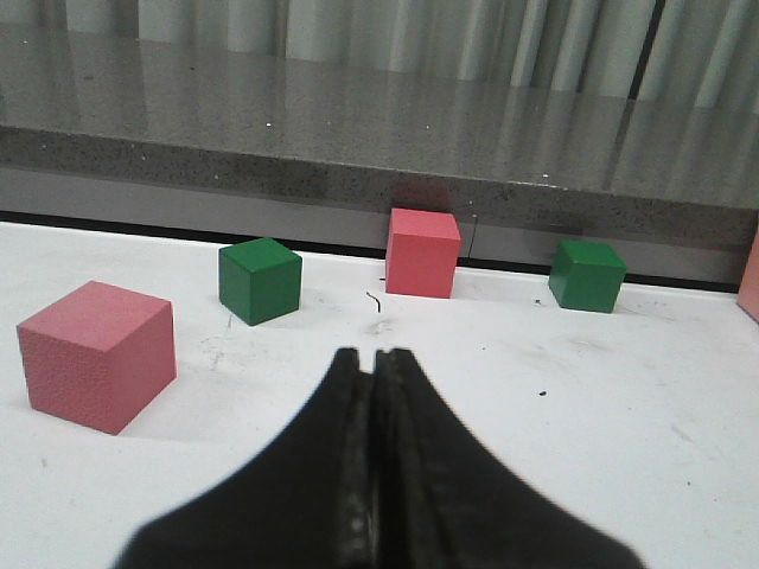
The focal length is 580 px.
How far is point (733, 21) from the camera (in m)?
1.092
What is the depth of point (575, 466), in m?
0.360
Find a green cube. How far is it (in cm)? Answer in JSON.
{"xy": [587, 276], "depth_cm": 52.4}
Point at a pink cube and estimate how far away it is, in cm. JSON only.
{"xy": [423, 251], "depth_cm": 50.8}
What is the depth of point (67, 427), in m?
0.343
